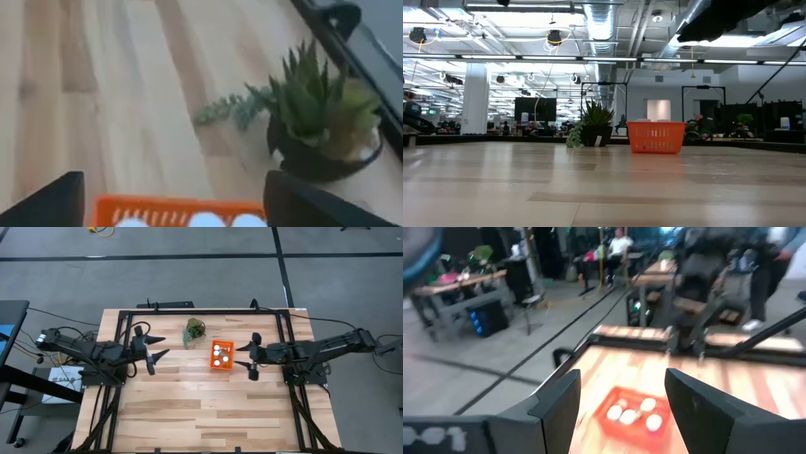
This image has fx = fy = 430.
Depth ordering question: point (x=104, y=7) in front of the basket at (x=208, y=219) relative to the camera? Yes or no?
No
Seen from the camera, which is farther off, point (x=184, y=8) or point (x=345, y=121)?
Probably point (x=184, y=8).
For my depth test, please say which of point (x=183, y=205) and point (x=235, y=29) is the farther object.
That's point (x=235, y=29).
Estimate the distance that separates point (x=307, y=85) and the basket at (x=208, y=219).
approx 145 mm
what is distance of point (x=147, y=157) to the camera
Depth: 396 mm.
